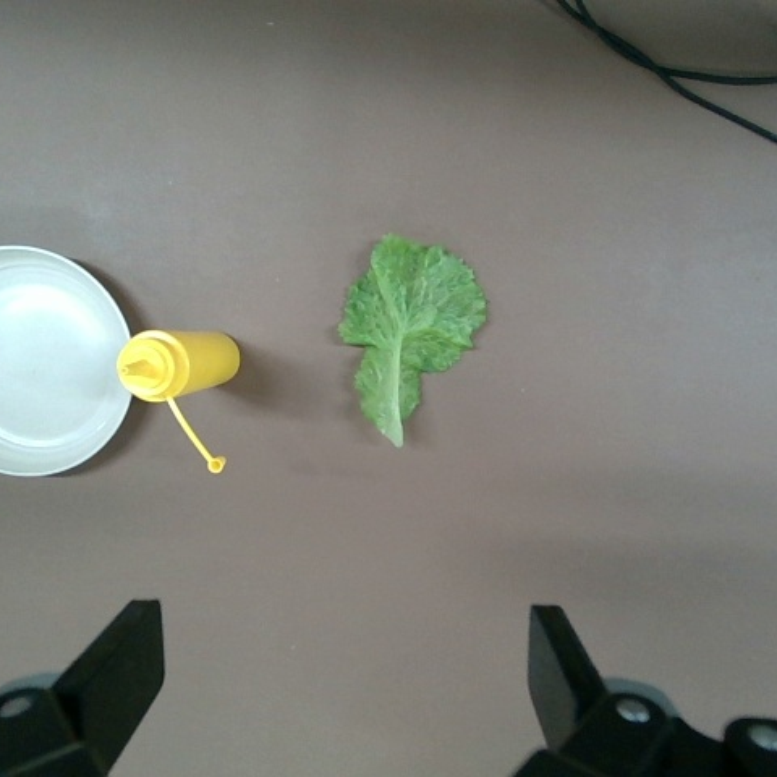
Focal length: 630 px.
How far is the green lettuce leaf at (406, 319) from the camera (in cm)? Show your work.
Real span ≈ 14.0 cm
Opposite edges: (357, 389), (452, 256)
Span in pixels = √((452 - 357)² + (389 - 256)²) = 163 px
Distance from the camera = focal length × real span / span in pixels = 630 × 14.0 / 163 = 54.1 cm
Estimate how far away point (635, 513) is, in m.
0.561
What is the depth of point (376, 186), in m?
0.537
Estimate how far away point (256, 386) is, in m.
0.558
